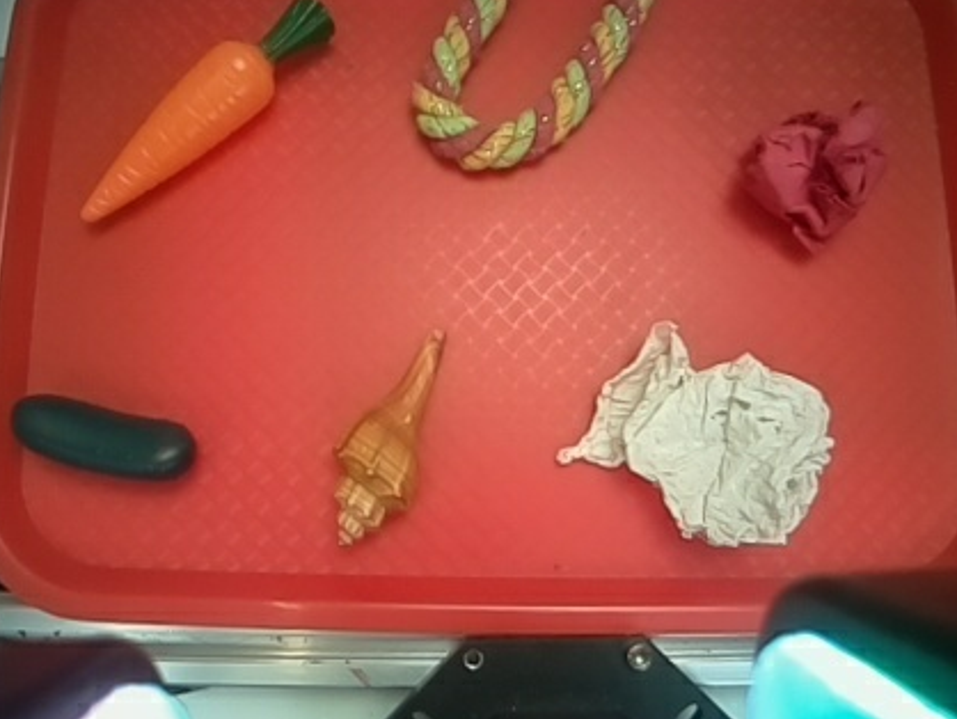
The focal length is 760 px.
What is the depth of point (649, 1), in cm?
29.7
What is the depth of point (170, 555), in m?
0.28
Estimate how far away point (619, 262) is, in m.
0.29
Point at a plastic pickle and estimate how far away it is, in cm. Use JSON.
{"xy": [104, 440], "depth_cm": 26.9}
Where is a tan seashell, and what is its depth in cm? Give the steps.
Location: (388, 445)
Opposite edges: (351, 430), (418, 444)
Size in pixels = sqrt((418 - 351)^2 + (444 - 430)^2) = 68 px
True size: about 2.4 cm
Depth = focal length * true size / size in pixels = 760 * 2.4 / 68 = 26.8 cm
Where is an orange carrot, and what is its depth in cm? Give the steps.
Location: (191, 120)
Opposite edges: (176, 84), (228, 136)
Size in pixels = sqrt((228 - 176)^2 + (136 - 84)^2) = 74 px
True size: about 2.7 cm
Depth = focal length * true size / size in pixels = 760 * 2.7 / 74 = 27.7 cm
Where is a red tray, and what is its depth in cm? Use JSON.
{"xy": [953, 282], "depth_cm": 29.6}
